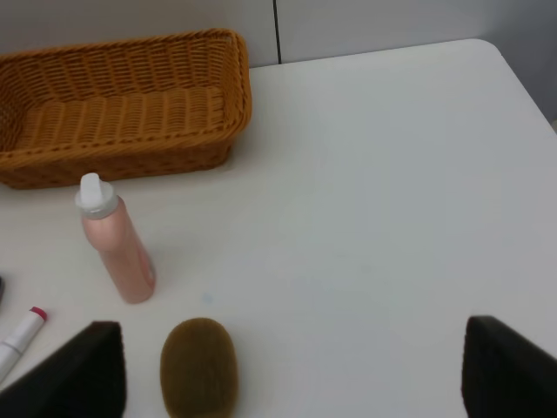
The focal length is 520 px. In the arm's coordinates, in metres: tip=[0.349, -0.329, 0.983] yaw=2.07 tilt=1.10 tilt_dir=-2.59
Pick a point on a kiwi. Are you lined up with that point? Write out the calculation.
Kiwi: at (197, 366)
Spot straight below the gripper: below the picture
Gap right in the picture: about -0.082 m
Gap up in the picture: about 0.102 m
Picture right, in the arm's axes = (cos(yaw), sin(yaw)) = (cos(2.07), sin(2.07)) = (-0.479, 0.878)
Picture up, in the arm's axes = (-sin(yaw), cos(yaw)) = (-0.878, -0.479)
Move = gap right * picture right + gap up * picture up = -0.082 * (-0.479, 0.878) + 0.102 * (-0.878, -0.479) = (-0.050, -0.121) m
New position = tip + move = (0.349, -0.329) + (-0.050, -0.121) = (0.299, -0.450) m
Distance to move = sqrt((-0.050)^2 + (-0.121)^2) = 0.131 m
Lined up (within 0.02 m)? 0.131 >= 0.02, so no
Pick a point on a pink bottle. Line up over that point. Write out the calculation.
Pink bottle: at (117, 243)
Spot straight below the gripper: below the picture
Gap right in the picture: about -0.139 m
Gap up in the picture: about 0.178 m
Picture right, in the arm's axes = (cos(yaw), sin(yaw)) = (cos(2.07), sin(2.07)) = (-0.479, 0.878)
Picture up, in the arm's axes = (-sin(yaw), cos(yaw)) = (-0.878, -0.479)
Move = gap right * picture right + gap up * picture up = -0.139 * (-0.479, 0.878) + 0.178 * (-0.878, -0.479) = (-0.090, -0.207) m
New position = tip + move = (0.349, -0.329) + (-0.090, -0.207) = (0.259, -0.536) m
Distance to move = sqrt((-0.090)^2 + (-0.207)^2) = 0.226 m
Lined up already (within 0.02 m)? 0.226 >= 0.02, so no
